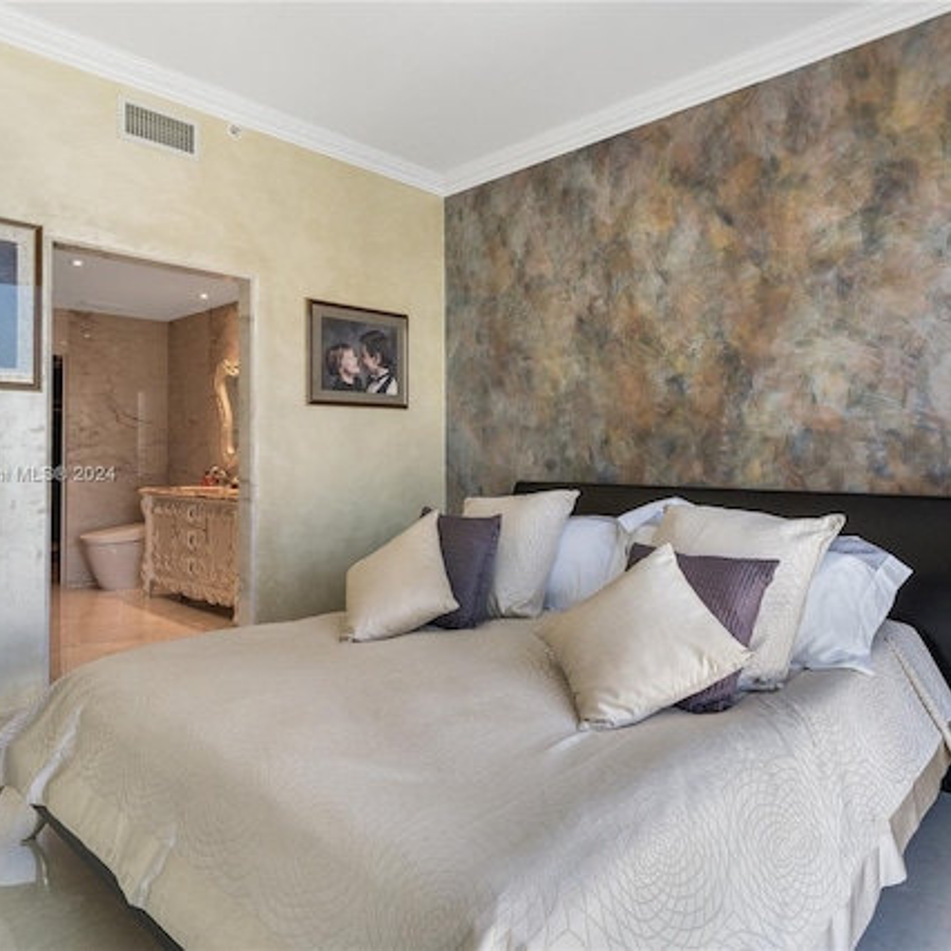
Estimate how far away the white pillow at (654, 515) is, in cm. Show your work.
Endpoints: (621, 527), (687, 499)
Physical size ~ 30.7 cm
Size in the image = sqrt((687 - 621)**2 + (527 - 499)**2) = 72 px
Focal length ~ 680 px
Depth = focal length * physical size / size in the image = 680 * 30.7 / 72 = 289.9 cm
